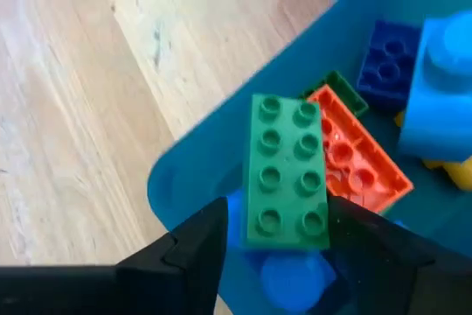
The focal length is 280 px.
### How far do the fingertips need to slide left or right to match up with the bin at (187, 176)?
left by 1.7 inches

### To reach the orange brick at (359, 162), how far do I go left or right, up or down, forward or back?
right by 1.6 inches / up by 0.3 inches / forward by 1.2 inches

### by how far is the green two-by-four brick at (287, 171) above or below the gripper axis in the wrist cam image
up by 0.5 inches

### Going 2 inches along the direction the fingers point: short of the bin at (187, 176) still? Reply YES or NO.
NO

